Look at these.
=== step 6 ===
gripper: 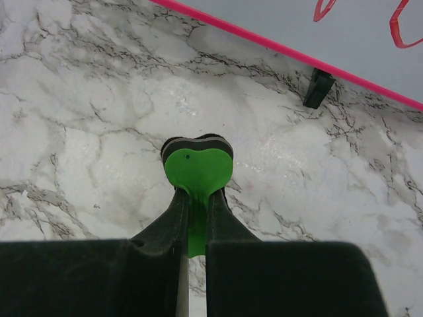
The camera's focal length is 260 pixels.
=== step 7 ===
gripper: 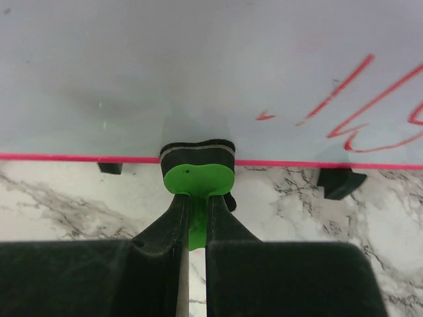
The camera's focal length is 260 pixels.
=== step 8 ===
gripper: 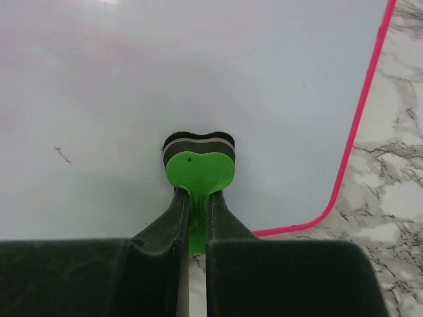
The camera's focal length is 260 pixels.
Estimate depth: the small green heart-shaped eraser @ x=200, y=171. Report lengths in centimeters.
~12.6 cm
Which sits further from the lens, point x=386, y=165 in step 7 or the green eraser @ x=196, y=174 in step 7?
point x=386, y=165 in step 7
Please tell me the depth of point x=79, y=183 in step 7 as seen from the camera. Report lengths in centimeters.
~18.6 cm
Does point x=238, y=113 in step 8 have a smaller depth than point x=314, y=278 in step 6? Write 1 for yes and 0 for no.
0
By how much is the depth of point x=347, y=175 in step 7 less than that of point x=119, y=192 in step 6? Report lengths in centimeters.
11.1 cm
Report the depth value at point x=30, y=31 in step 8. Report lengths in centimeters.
~24.0 cm
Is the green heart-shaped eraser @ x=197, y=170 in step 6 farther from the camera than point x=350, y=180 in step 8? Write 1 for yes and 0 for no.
0
